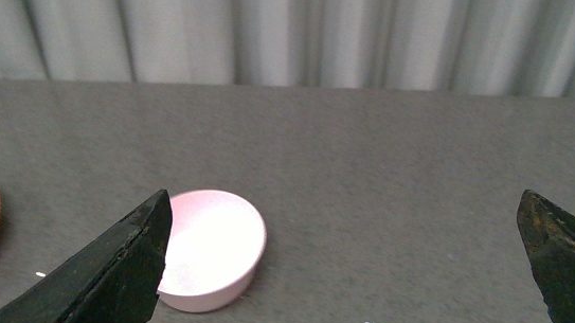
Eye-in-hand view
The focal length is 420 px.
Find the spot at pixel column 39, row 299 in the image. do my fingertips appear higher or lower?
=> higher
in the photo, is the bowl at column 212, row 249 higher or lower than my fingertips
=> lower
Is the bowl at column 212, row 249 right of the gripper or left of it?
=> left
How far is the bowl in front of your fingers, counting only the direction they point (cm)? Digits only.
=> 22.1
